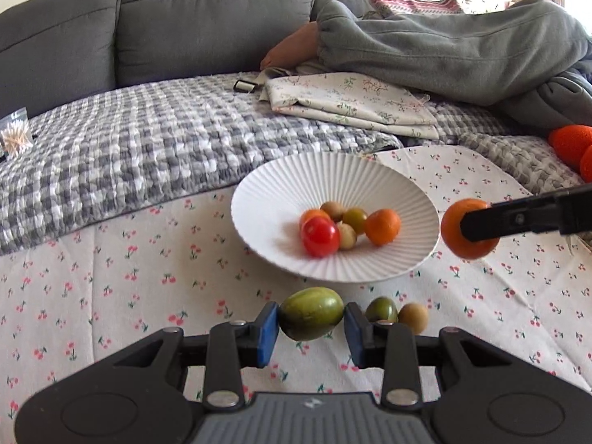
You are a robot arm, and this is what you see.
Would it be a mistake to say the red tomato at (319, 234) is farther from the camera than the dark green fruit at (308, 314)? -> No.
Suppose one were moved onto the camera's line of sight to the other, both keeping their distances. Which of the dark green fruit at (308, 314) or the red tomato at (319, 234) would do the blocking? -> The dark green fruit.
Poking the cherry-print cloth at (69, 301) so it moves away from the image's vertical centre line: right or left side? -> Right.
